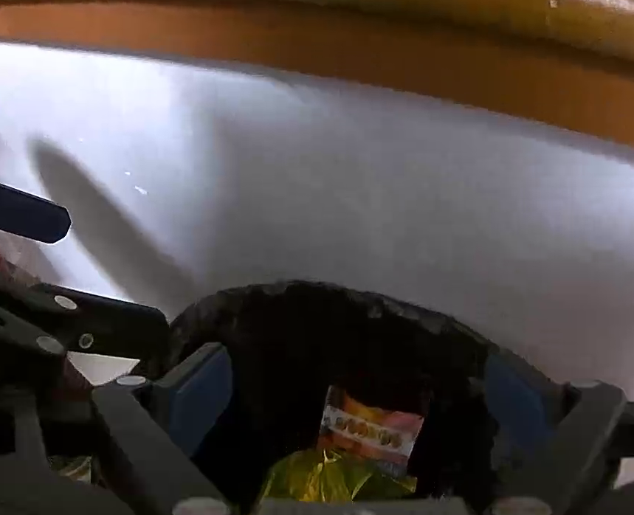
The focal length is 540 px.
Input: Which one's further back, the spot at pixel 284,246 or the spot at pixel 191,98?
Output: the spot at pixel 284,246
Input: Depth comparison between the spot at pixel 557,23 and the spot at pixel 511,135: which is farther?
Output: the spot at pixel 511,135
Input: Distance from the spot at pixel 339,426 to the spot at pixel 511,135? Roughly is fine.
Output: 30 centimetres
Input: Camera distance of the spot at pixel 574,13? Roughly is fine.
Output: 14 centimetres
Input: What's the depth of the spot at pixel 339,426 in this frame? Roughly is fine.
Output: 45 centimetres
